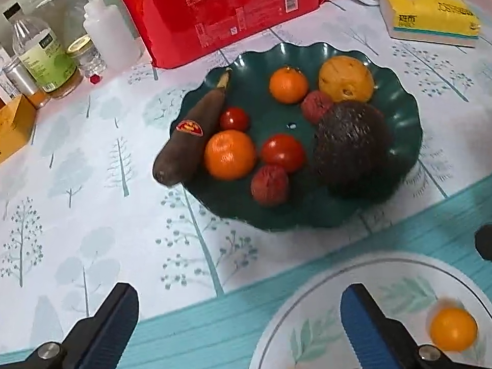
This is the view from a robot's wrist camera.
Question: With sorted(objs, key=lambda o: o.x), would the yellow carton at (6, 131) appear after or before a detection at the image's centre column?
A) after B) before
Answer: B

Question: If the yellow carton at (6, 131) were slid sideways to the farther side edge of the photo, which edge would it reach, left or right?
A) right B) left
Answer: A

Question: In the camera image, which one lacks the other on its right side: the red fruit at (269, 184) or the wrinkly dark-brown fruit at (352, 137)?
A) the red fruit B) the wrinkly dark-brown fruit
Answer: B

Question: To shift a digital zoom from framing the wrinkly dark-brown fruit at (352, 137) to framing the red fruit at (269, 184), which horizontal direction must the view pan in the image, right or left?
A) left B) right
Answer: A

